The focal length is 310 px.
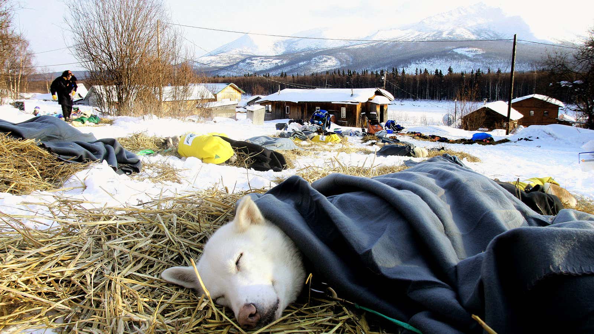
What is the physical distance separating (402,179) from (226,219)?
1268mm

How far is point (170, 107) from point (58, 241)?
20.7 m

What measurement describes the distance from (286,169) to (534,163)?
8662mm

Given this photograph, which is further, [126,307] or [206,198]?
[206,198]

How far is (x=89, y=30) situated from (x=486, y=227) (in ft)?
73.9

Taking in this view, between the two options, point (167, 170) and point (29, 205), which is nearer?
point (29, 205)

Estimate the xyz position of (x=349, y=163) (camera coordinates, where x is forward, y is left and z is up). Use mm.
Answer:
(5090, -876, 53)

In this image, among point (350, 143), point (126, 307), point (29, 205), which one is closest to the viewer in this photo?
point (126, 307)

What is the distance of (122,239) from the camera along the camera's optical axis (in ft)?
6.27

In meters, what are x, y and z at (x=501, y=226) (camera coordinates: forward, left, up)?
(1.50, -1.00, -0.29)

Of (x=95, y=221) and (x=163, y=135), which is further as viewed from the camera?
(x=163, y=135)

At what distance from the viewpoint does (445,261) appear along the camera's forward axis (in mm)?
1307

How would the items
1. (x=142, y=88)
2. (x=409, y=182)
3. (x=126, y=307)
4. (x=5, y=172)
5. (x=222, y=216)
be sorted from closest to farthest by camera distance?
(x=126, y=307), (x=409, y=182), (x=222, y=216), (x=5, y=172), (x=142, y=88)

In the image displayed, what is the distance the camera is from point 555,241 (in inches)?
38.3

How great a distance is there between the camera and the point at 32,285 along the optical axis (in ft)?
4.73

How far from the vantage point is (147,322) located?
1295 mm

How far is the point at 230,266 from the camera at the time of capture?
140 centimetres

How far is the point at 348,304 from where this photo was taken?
145 cm

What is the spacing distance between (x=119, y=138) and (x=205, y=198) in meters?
7.53

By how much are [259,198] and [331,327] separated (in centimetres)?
85

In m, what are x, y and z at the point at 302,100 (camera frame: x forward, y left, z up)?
(44.22, -0.73, 9.66)

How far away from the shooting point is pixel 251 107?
38406 millimetres

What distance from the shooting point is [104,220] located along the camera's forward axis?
6.84 feet
